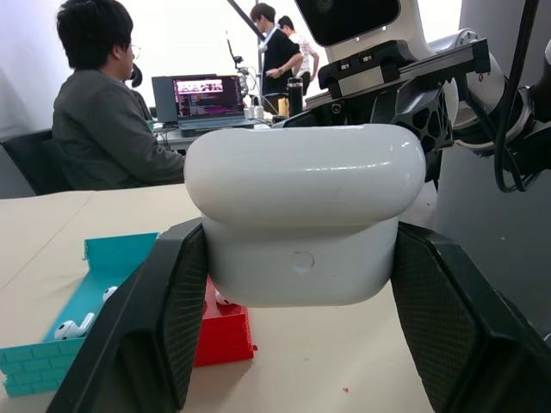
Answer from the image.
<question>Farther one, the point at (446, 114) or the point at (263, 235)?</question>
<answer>The point at (446, 114).</answer>
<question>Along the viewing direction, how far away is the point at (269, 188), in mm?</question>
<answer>72 millimeters.</answer>
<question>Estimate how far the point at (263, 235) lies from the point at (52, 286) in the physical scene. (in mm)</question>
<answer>370 millimeters.</answer>
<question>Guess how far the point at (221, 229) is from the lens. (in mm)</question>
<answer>86 millimeters.</answer>
